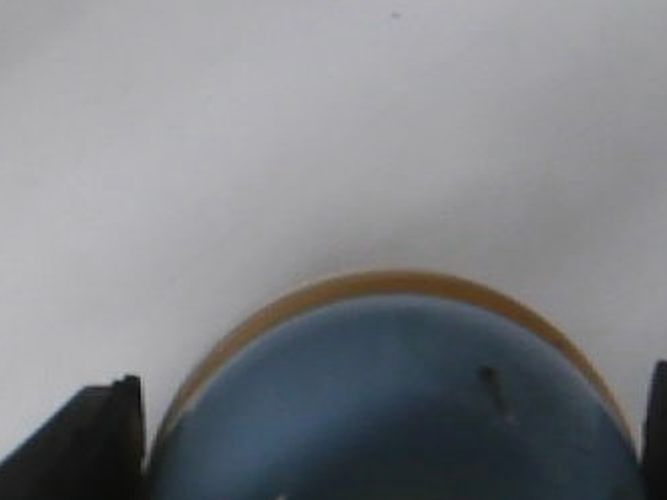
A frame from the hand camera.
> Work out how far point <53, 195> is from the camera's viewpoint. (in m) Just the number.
0.210
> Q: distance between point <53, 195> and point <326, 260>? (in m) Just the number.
0.058
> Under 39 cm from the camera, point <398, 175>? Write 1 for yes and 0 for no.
1
